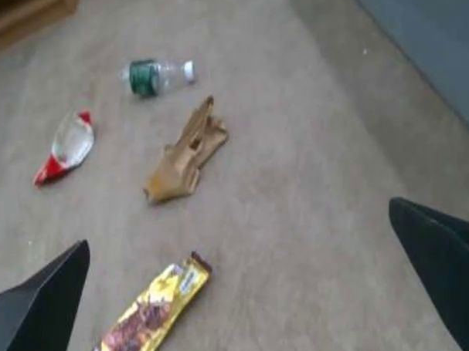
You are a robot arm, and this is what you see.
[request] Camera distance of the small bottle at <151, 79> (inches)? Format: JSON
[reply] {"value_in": 33.1}
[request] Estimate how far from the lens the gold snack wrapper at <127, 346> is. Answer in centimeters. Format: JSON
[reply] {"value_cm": 50.6}
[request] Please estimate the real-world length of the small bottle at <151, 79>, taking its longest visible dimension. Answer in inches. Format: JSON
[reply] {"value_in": 6.2}
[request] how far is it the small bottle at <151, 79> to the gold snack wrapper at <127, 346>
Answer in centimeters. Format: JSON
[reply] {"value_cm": 46.8}
